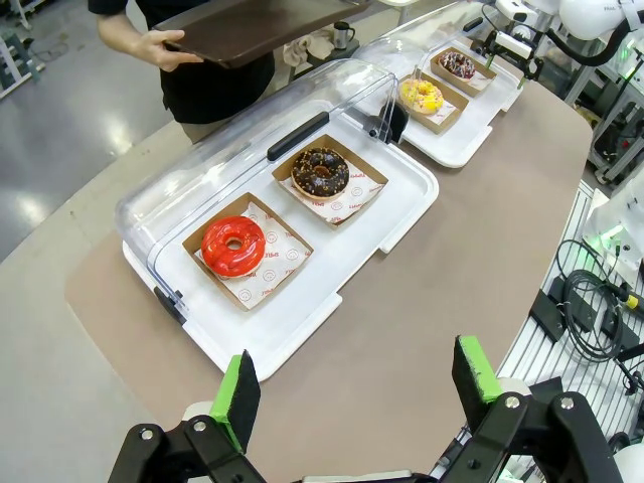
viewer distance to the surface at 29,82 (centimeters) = 195.1
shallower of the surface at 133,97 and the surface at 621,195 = surface at 621,195
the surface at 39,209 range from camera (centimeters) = 150.6
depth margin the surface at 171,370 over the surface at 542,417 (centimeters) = 36.0
